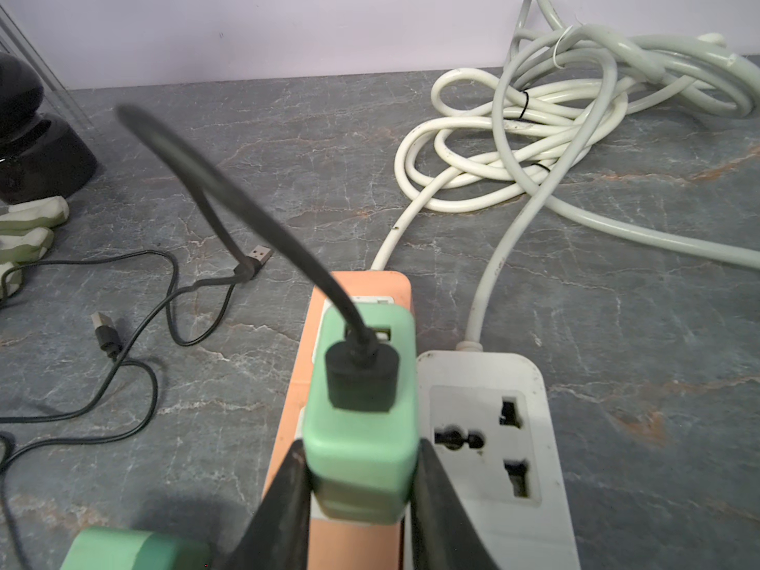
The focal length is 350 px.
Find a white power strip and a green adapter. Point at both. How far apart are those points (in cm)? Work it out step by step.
White power strip: at (482, 393), depth ≈ 12.9 cm
Green adapter: at (361, 447), depth ≈ 7.1 cm
Difference in the image plane ≈ 4.7 cm
Depth difference = 12.9 - 7.1 = 5.8 cm
Straight-line distance = sqrt(difference in the image plane^2 + depth difference^2) = sqrt(4.7^2 + 5.8^2) = 7.5 cm
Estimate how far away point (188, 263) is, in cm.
25.4
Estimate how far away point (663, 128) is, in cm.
24.3
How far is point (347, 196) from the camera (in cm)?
26.5
